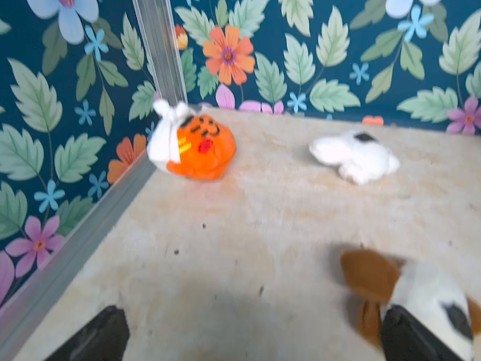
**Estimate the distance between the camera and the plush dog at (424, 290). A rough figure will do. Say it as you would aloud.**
Eighteen centimetres.

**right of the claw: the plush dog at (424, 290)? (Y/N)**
Y.

